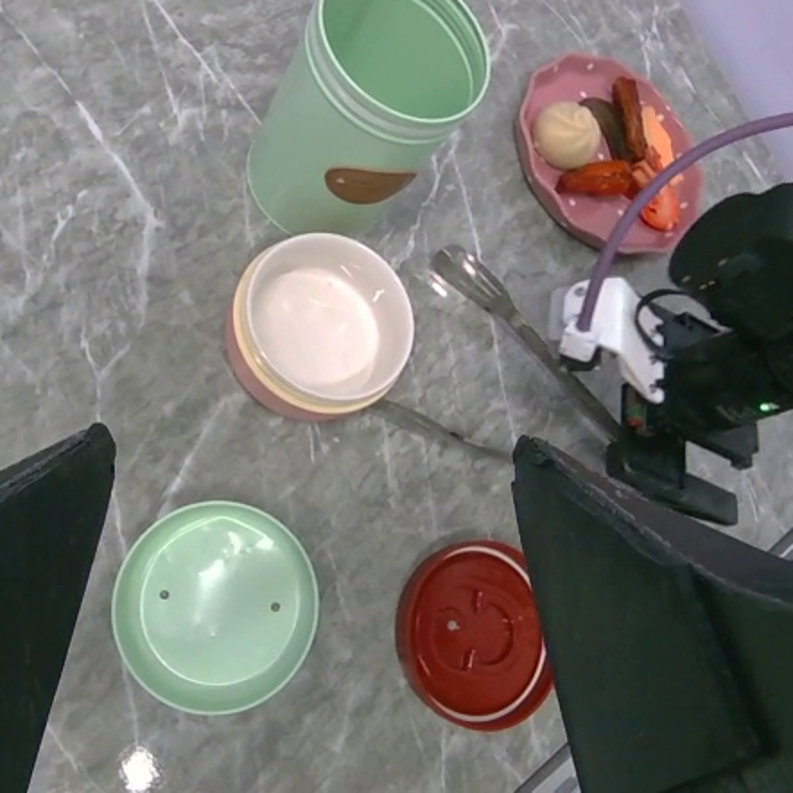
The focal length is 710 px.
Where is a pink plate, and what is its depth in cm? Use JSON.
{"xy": [578, 76], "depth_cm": 63.4}
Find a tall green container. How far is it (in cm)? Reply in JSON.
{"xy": [386, 74], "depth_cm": 45.9}
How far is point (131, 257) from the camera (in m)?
0.45
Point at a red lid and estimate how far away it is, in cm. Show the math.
Position in the image: (470, 639)
Endpoints: (447, 548), (491, 731)
Size in pixels = √((491 - 447)² + (731 - 548)²) = 188 px
True size ≈ 11.6 cm
Distance = focal length × true size / size in pixels = 710 × 11.6 / 188 = 43.8 cm
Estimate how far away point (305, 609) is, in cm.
39.5
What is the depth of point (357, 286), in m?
0.47
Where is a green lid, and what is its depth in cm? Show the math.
Position in the image: (216, 591)
Endpoints: (140, 684), (291, 533)
Size in pixels = √((291 - 140)² + (684 - 533)²) = 214 px
True size ≈ 11.4 cm
Distance = focal length × true size / size in pixels = 710 × 11.4 / 214 = 37.8 cm
